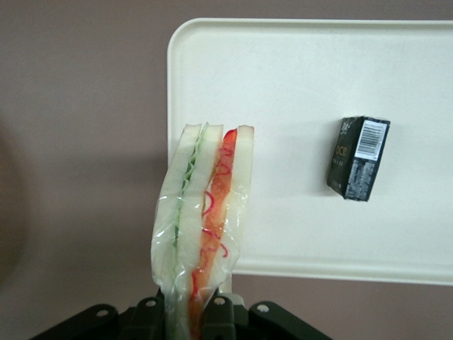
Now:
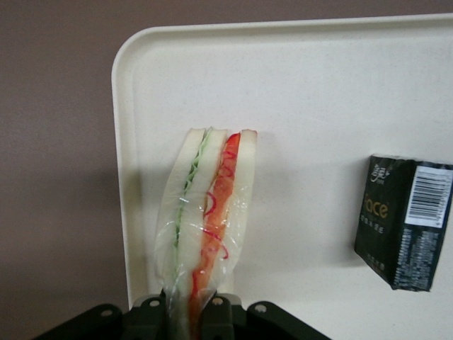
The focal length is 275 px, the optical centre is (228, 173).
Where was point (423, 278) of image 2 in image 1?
[363, 192]
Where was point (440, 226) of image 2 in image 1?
[376, 159]
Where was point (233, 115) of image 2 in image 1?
[249, 83]
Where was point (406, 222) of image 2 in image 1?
[355, 155]
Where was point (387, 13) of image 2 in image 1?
[362, 16]
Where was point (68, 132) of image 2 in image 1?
[131, 90]
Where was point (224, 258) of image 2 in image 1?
moved
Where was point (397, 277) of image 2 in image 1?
[347, 190]
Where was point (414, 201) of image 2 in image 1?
[361, 142]
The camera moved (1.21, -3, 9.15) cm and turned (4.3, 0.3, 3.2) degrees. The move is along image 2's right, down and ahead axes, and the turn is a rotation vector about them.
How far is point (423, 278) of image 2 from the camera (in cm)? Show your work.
In image 1: (363, 192)
Lens distortion: small
With the camera's turn undone = (363, 192) rotated by (-4.3, -0.3, -3.2) degrees = (364, 205)
Disparity in y = 205 − 278 = -73 px
Pixels from centre = 205 − 173 = 32 px
Depth = (focal length × move down − pixels from centre × move ahead) / disparity = (275 × (-3) − 32 × 9.15) / (-73) = (-825 − 292.8) / (-73) = -1117.8 / (-73) = 15.3 cm
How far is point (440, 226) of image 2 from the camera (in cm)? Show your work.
In image 1: (376, 159)
Lens distortion: small
With the camera's turn undone = (376, 159) rotated by (-4.3, -0.3, -3.2) degrees = (373, 171)
Disparity in x = 373 − 440 = -67 px
Pixels from centre = 373 − 228 = 145 px
Depth = (focal length × move right − pixels from centre × move ahead) / disparity = (275 × 1.21 − 145 × 9.15) / (-67) = (332.75 − 1326.75) / (-67) = -994 / (-67) = 14.8 cm
